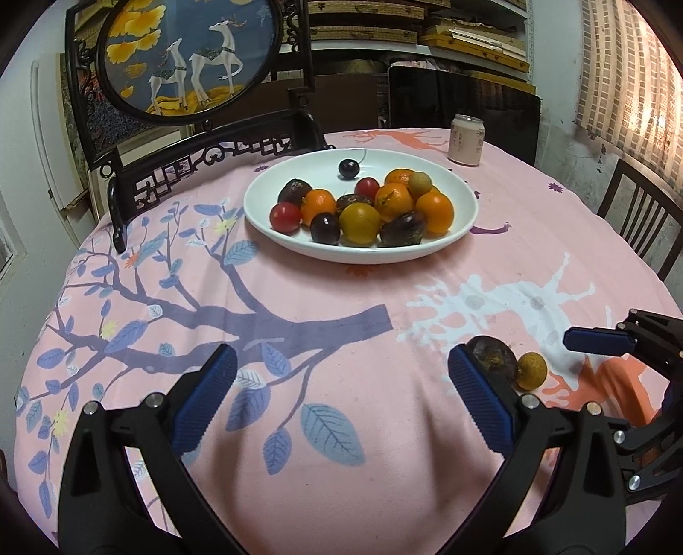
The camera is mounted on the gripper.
Query: What's nearer the camera in this picture, the surface at 121,341 or the surface at 474,211? Answer in a sentence.
Result: Out of the surface at 121,341 and the surface at 474,211, closest to the camera is the surface at 121,341.
Query: From where this photo was taken, how far away is the surface at 158,390? I need it in cm. Answer in a sentence.
Result: Seen from the camera, the surface at 158,390 lies at a depth of 13.8 centimetres.
Query: What depth does the camera see the surface at 434,196 at? I need it in cm. Answer in a sentence.
Result: Along the camera's viewing axis, the surface at 434,196 is 22.0 centimetres out.
Query: The surface at 545,302 is less than 30 centimetres from camera, true? Yes or no?
Result: yes
Query: How far is the surface at 410,416 located from the surface at 209,453? I need it in cm. Answer in a sentence.
Result: The direct distance between the surface at 410,416 and the surface at 209,453 works out to 12.1 centimetres.
Query: More than 7.1 centimetres between the camera and the surface at 410,416? Yes or no?
Result: yes
Query: How far away does the surface at 209,453 sit from the point where this was shot? I need it in cm. Answer in a sentence.
Result: In camera coordinates, the surface at 209,453 has a depth of 11.1 centimetres.
